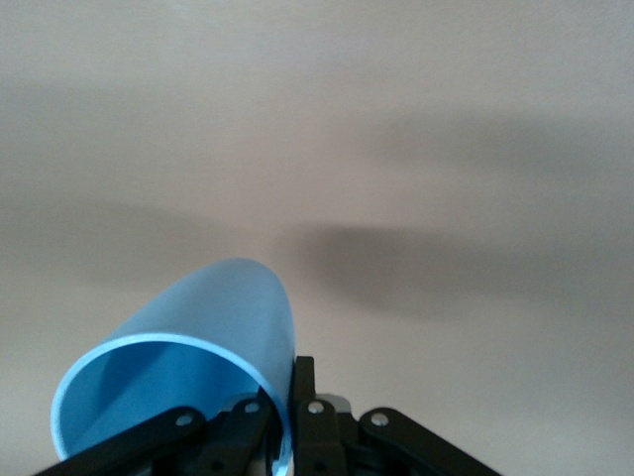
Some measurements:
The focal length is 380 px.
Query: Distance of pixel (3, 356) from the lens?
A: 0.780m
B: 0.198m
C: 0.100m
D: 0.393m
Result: D
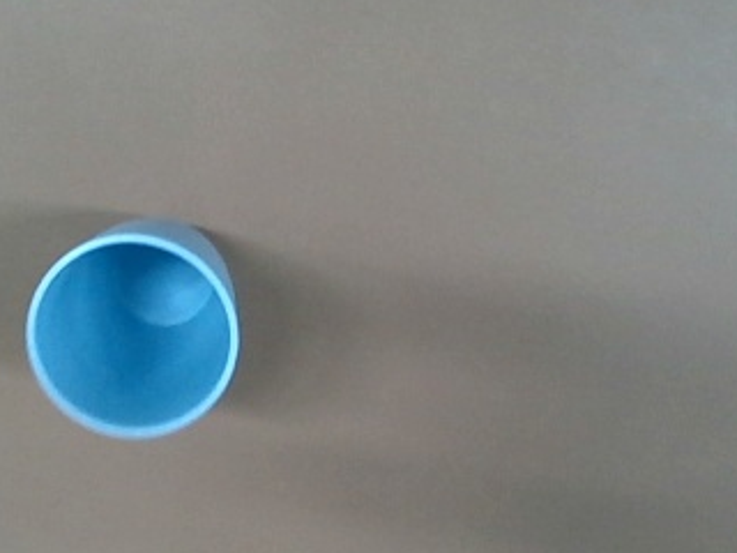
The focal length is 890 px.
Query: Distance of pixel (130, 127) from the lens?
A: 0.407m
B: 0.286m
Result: A
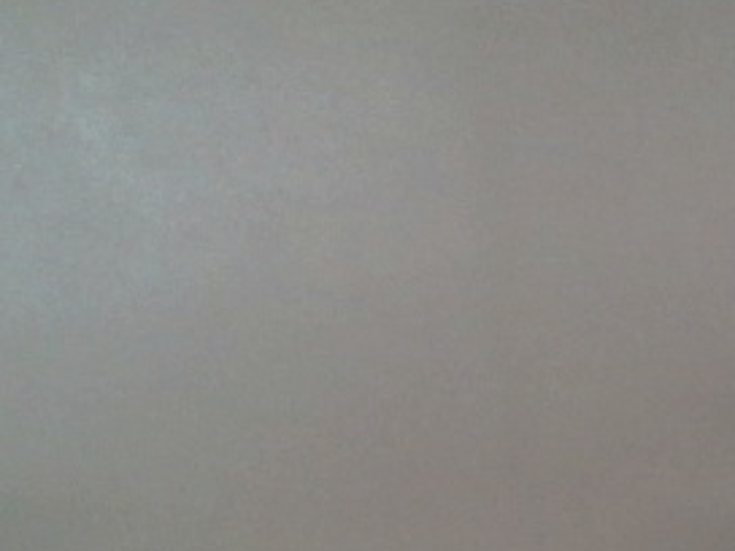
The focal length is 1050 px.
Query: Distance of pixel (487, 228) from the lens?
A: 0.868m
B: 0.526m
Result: B
